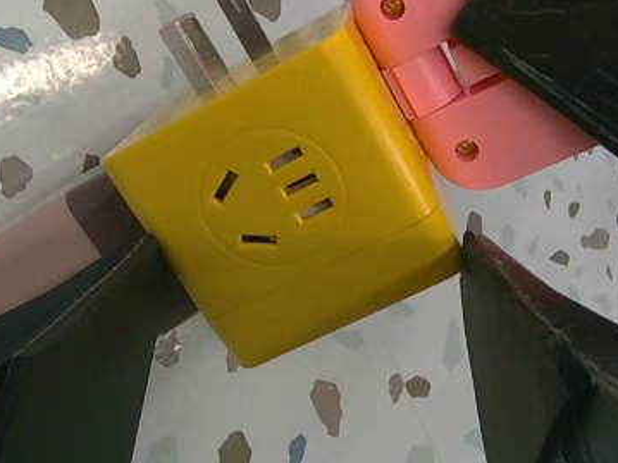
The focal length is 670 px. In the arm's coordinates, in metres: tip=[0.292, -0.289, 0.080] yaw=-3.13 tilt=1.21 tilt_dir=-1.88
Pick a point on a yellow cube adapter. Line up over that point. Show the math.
Yellow cube adapter: pixel (284, 190)
Spot straight below the gripper: (309, 250)
Gap right in the image: about -0.012 m
Gap up in the image: about 0.011 m
Image right, in the arm's axes = (cos(yaw), sin(yaw)) = (cos(-3.13), sin(-3.13)) = (-1.000, -0.012)
Image up, in the arm's axes = (-sin(yaw), cos(yaw)) = (0.012, -1.000)
Move = gap right * image right + gap up * image up = -0.012 * (-1.000, -0.012) + 0.011 * (0.012, -1.000) = (0.012, -0.011) m
Goal = tip + move = (0.292, -0.289) + (0.012, -0.011) = (0.304, -0.300) m
Distance to move = sqrt(0.012^2 + (-0.011)^2) = 0.016 m
Already lined up (within 0.02 m)? 0.016 < 0.02, so yes
